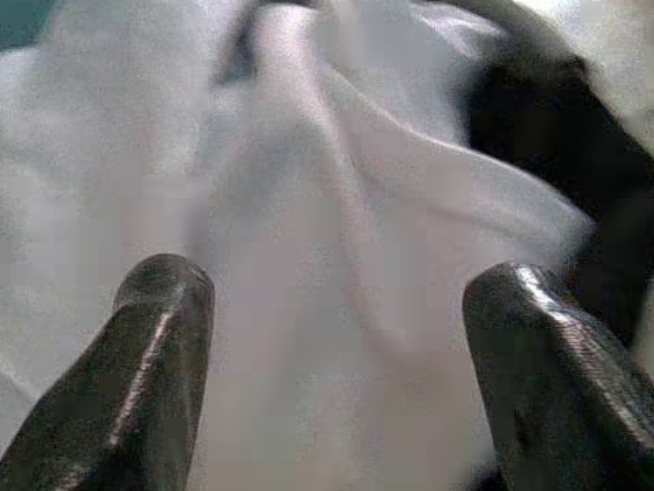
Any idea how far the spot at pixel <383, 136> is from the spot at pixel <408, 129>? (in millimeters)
8
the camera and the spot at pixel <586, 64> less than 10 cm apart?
no
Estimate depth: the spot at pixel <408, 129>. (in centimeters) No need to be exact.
18
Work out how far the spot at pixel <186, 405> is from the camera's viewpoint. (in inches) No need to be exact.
3
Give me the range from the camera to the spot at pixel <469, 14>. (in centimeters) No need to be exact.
28
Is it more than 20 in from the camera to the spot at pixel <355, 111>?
no
